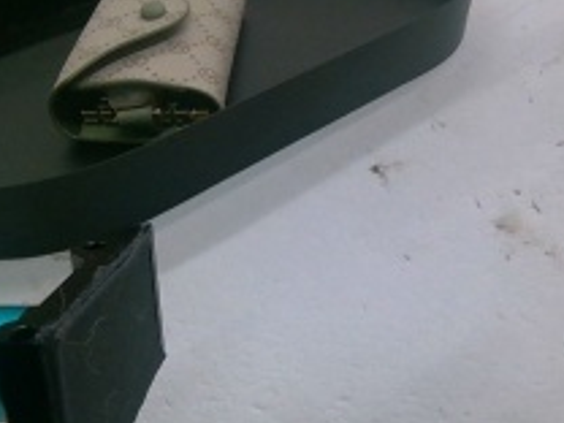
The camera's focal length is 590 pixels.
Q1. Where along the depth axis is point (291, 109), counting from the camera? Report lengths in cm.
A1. 22.4 centimetres

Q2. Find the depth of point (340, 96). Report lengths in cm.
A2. 24.0 centimetres

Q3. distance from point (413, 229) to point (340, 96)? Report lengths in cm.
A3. 6.8 centimetres

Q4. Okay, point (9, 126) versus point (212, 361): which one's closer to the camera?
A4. point (212, 361)

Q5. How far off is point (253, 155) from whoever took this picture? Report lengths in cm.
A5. 22.5 centimetres

